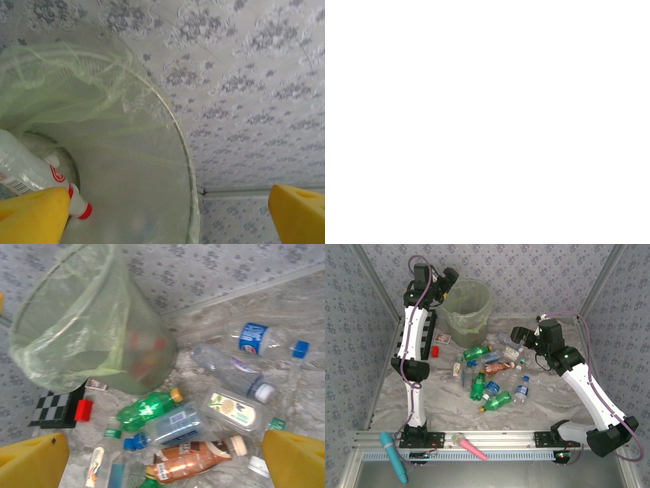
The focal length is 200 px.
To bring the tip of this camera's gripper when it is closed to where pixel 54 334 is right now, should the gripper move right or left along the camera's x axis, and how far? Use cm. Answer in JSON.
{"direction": "left", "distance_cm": 14.9}

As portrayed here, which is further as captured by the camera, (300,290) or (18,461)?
(300,290)

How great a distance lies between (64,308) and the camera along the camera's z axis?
1.579ft

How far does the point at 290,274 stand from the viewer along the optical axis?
46.6 cm

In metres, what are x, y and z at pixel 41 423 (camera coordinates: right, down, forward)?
(-0.383, 0.179, 0.617)

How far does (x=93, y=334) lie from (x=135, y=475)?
0.319 m

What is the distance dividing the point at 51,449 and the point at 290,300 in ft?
1.679

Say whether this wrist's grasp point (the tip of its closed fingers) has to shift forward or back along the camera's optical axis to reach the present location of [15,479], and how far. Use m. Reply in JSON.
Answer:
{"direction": "back", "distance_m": 0.030}

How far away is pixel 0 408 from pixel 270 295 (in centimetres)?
88.3

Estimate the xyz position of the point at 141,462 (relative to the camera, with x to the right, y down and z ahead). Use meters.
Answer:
(-0.047, 0.213, 0.436)

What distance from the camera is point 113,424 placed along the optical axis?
0.467 m

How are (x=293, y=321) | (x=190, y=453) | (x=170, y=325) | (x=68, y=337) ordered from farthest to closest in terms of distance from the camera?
(x=170, y=325) → (x=293, y=321) → (x=190, y=453) → (x=68, y=337)

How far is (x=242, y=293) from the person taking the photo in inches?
20.08

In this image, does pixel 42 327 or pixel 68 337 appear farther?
pixel 42 327

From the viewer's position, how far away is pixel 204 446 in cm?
34.4

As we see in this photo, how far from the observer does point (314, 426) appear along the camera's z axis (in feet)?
1.037

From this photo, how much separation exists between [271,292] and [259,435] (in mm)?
338

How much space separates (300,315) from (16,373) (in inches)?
35.20

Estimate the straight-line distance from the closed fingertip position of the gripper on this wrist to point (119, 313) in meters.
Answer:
0.256

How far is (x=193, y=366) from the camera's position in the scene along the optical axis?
481 millimetres

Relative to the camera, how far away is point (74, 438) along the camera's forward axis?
575mm

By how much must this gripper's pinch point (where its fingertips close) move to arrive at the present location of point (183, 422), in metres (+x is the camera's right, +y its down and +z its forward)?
(0.036, 0.069, 0.277)

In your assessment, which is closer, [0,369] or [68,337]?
[68,337]

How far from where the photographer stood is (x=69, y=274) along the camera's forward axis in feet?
1.464

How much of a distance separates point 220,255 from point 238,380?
30.2 cm

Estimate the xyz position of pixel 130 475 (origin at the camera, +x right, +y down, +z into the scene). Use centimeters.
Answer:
(-7.3, 24.1, 43.5)

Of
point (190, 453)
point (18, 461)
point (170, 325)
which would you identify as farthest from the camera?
point (170, 325)
